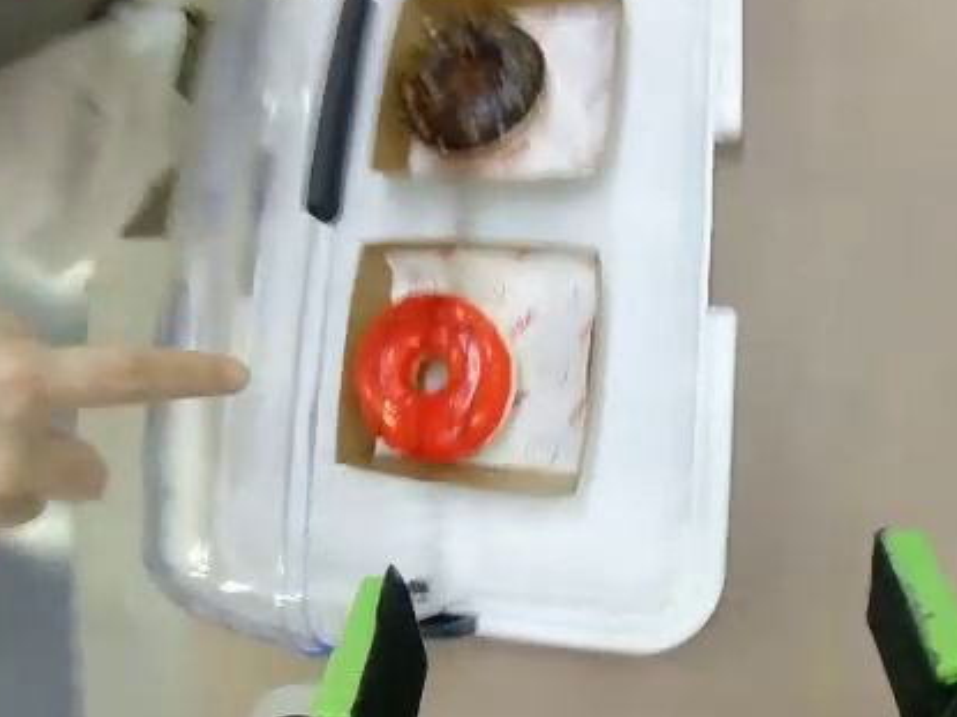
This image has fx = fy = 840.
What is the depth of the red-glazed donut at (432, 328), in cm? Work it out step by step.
Actual size ≈ 9.1 cm
Edges: (434, 296), (434, 462)
Apparent size = 462 − 296 = 166 px
Distance from the camera = focal length × actual size / apparent size = 840 × 9.1 / 166 = 46.0 cm
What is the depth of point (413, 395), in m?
0.44
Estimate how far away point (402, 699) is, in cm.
12.1
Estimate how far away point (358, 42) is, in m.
0.30
